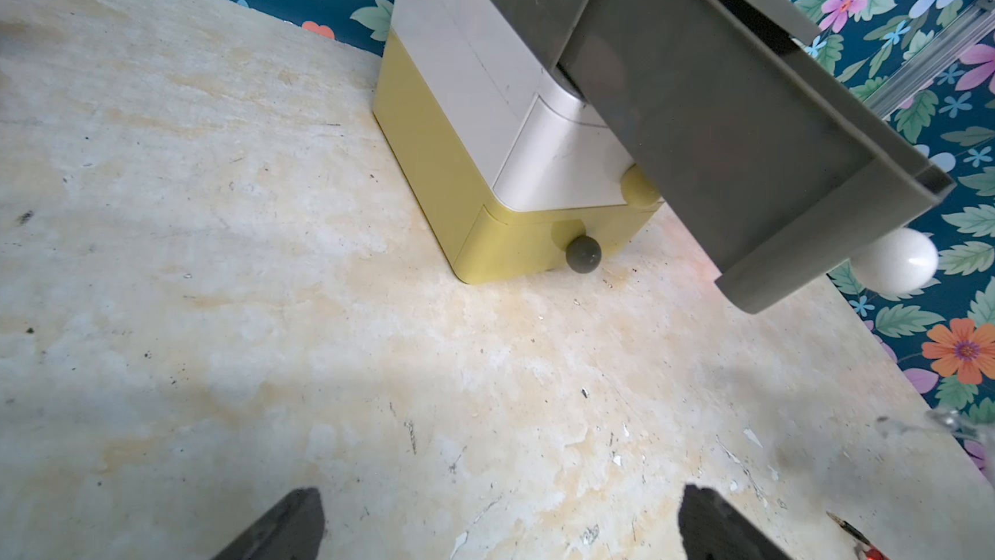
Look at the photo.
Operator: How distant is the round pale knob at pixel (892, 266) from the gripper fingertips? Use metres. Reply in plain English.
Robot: From the fingertips, the distance to the round pale knob at pixel (892, 266) comes to 0.197 metres.
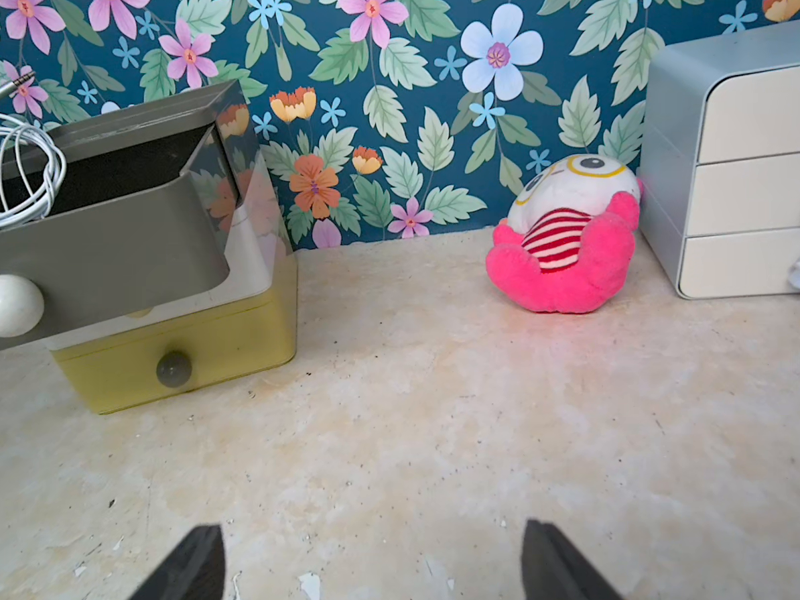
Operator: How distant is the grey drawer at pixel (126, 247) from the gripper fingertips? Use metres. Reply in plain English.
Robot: From the fingertips, the distance to the grey drawer at pixel (126, 247) comes to 0.197 metres.
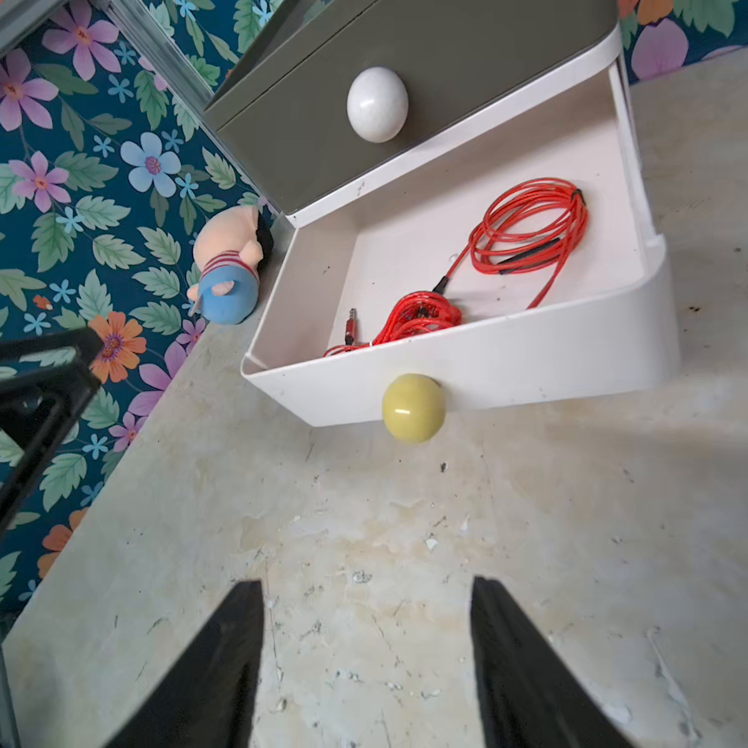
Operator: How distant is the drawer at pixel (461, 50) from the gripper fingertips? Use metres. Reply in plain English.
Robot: From the fingertips, the distance to the drawer at pixel (461, 50) comes to 0.203 metres.
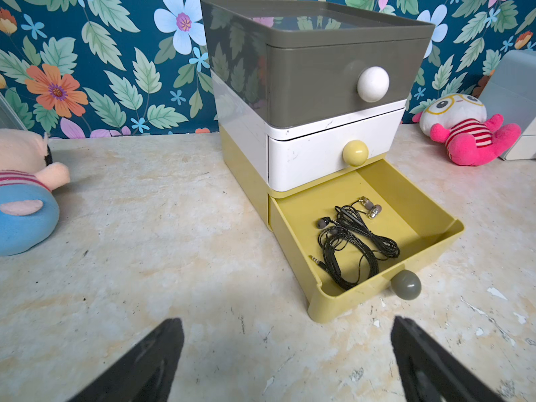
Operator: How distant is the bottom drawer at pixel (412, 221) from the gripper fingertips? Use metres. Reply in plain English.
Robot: From the fingertips, the distance to the bottom drawer at pixel (412, 221) comes to 0.288 metres.
